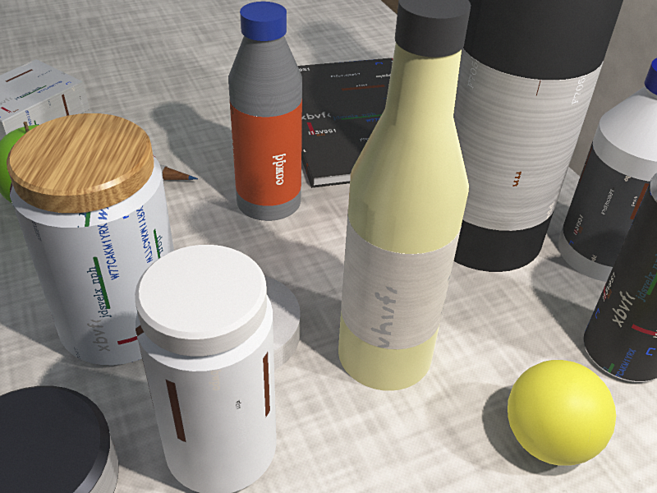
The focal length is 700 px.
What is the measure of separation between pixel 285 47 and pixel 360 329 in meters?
0.195

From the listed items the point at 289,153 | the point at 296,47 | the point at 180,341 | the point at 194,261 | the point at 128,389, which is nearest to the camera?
the point at 180,341

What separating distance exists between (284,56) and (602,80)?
1.922ft

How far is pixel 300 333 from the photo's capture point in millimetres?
459

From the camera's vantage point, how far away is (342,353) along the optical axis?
43.5 cm

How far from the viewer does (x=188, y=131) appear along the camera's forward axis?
0.623 metres

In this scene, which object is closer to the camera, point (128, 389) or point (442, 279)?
point (442, 279)

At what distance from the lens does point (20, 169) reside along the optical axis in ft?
1.155

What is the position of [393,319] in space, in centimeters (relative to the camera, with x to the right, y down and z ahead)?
(3.6, 4.0, 38.3)

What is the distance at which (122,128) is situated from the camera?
1.252ft

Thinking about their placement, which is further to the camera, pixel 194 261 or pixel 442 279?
pixel 442 279

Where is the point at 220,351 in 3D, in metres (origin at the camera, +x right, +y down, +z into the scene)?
(-0.045, 0.044, 0.294)

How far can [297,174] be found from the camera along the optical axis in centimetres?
52.7

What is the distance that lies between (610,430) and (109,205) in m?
0.283

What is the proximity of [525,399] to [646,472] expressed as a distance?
88 mm

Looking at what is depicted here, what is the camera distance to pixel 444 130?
1.053 feet

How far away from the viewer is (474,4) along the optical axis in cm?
40.3

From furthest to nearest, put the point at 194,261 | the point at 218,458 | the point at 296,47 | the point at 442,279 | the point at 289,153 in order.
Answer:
the point at 296,47 → the point at 289,153 → the point at 442,279 → the point at 218,458 → the point at 194,261

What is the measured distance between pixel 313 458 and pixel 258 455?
0.141 ft

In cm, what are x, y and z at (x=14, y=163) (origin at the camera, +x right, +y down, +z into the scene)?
(-15.9, -4.2, 35.5)

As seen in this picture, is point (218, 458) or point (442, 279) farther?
point (442, 279)

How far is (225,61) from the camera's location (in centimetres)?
71.9
